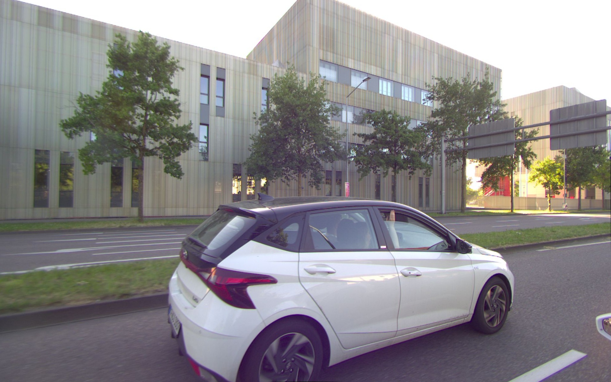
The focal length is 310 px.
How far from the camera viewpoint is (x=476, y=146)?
29.0 metres

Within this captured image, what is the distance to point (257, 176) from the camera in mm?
22898

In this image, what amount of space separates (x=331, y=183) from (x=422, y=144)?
11.4 metres

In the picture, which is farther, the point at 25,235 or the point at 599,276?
the point at 25,235

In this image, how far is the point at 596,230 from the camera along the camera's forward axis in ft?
39.5

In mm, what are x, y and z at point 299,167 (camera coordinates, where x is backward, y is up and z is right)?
(-22924, 1803, -611)

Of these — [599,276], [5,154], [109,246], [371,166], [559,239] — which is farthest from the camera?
[371,166]

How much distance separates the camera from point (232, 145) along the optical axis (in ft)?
89.6

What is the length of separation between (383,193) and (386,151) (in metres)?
7.42

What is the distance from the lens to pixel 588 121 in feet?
72.6

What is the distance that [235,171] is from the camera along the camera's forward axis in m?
27.7

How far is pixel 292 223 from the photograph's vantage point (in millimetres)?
2405

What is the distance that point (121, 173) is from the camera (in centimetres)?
2291

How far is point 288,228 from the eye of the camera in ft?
7.81

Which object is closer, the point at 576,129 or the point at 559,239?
the point at 559,239

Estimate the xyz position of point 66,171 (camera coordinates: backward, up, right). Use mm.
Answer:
(-21512, 1444, -16581)

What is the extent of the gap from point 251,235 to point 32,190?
24.2 metres

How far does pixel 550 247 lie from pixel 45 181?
31.5m

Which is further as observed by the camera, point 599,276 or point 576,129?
point 576,129

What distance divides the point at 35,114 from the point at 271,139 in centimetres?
1550

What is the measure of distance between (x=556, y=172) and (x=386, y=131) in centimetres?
3871

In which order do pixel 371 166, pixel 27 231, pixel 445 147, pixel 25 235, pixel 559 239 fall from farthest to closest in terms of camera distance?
pixel 445 147, pixel 371 166, pixel 27 231, pixel 25 235, pixel 559 239

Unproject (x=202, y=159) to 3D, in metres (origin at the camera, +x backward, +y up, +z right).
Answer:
(-25.97, 2.71, -8.73)
